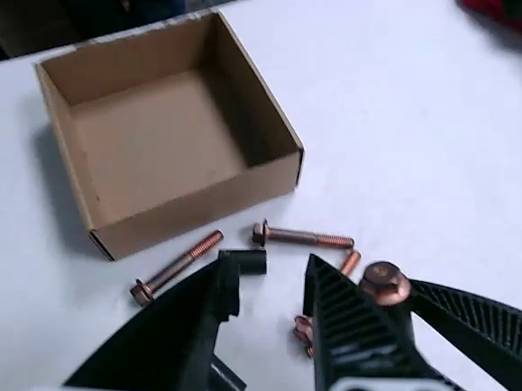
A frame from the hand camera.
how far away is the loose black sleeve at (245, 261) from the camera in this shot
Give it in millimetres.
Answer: 293 millimetres
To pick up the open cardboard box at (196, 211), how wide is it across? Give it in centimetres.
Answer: 16.4 centimetres
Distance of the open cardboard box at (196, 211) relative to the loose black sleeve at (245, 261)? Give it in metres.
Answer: 0.054 metres
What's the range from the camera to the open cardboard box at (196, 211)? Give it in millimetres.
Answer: 305 millimetres
